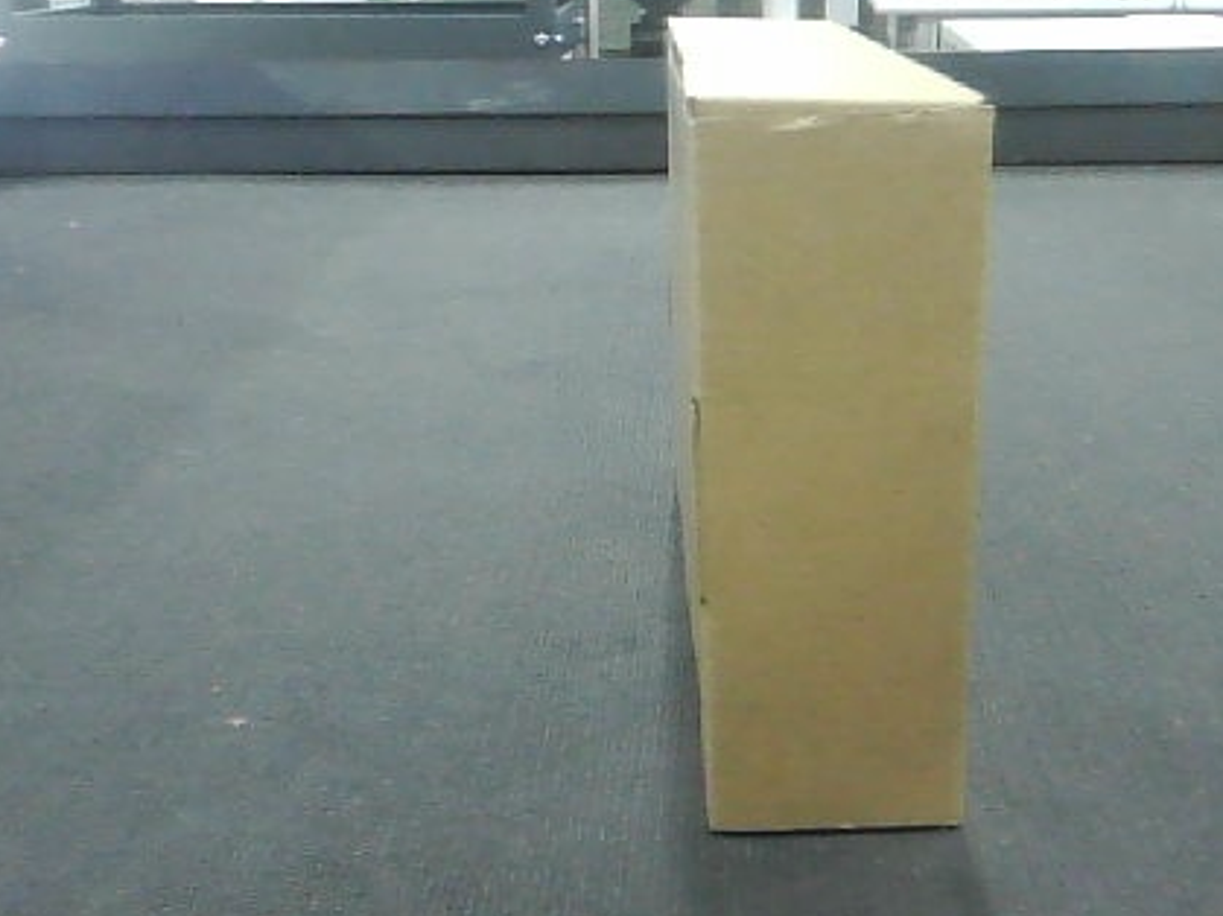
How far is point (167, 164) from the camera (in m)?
1.06
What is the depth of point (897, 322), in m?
0.26
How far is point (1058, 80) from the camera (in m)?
1.01
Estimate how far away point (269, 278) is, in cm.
81.2
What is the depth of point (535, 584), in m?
0.44
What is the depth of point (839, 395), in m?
0.27
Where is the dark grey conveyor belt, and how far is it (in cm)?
(220, 649), 40.6 cm
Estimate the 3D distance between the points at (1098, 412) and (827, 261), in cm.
34.1
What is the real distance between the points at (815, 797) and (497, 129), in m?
0.83
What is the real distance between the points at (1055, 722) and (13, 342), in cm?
56.8
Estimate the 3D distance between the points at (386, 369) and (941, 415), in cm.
43.4
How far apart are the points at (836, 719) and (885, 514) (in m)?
0.04
